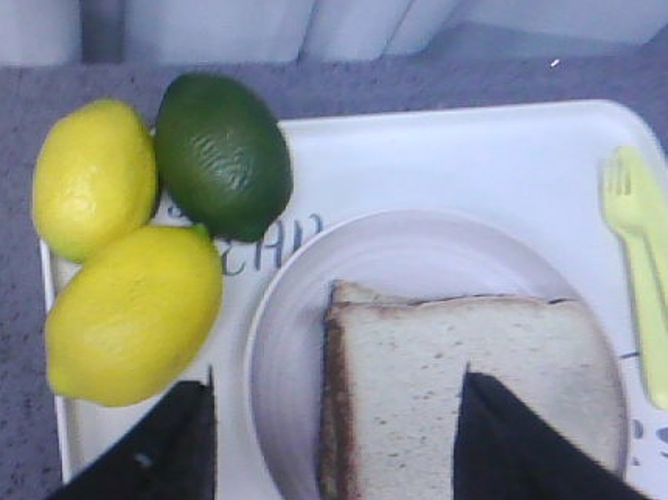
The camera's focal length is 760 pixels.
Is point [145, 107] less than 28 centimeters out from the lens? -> No.
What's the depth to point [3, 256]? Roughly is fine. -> 37 centimeters.
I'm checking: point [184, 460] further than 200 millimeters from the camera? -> No.
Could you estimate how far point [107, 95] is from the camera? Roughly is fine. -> 42 centimeters.
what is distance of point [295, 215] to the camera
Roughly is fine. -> 42 centimeters.
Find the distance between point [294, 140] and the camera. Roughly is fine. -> 44 centimeters.
